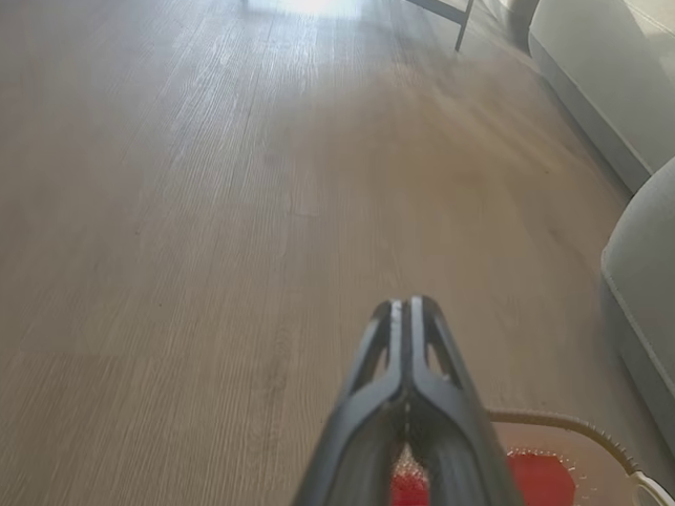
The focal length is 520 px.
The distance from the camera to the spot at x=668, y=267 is 56.4 cm.
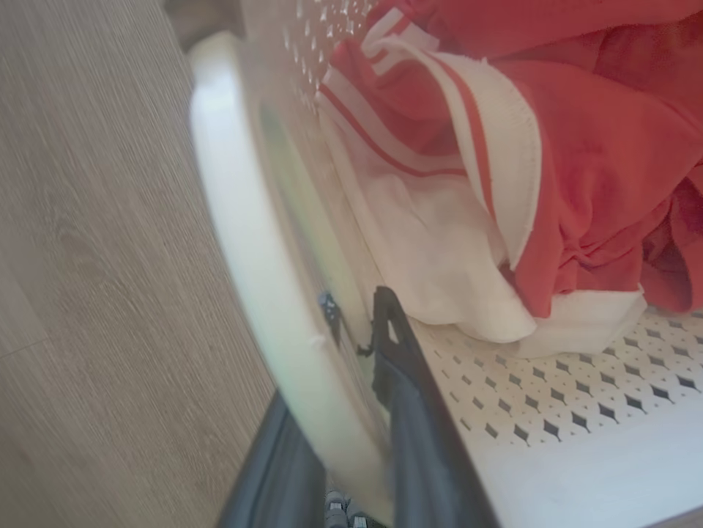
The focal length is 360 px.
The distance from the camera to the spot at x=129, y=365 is 36.9 cm.
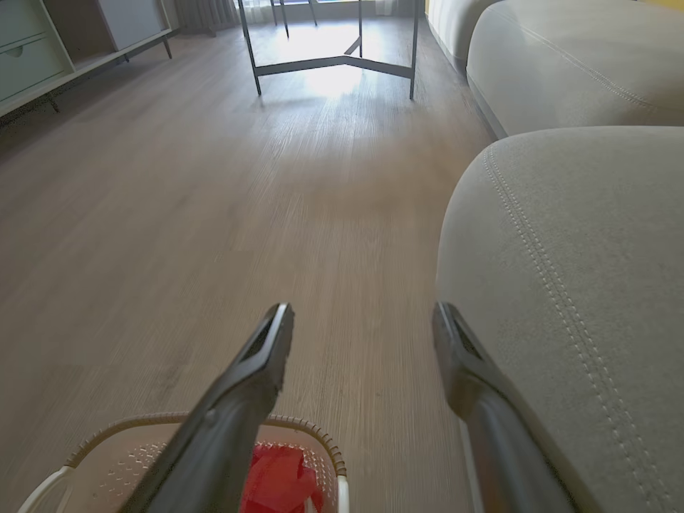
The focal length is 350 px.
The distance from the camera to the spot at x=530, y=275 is 26.9 cm.
